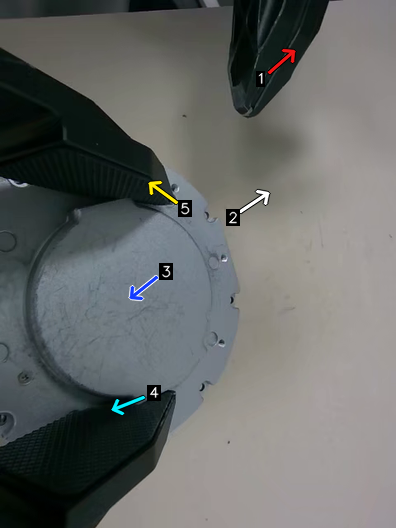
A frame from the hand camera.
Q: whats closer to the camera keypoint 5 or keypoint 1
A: That's keypoint 5.
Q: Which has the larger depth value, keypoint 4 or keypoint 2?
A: Farther: keypoint 2
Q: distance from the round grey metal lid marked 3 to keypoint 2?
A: My estimate is 112 mm.
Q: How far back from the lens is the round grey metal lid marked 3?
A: Estimated at 90 mm.
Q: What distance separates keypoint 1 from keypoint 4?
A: About 131 mm apart.
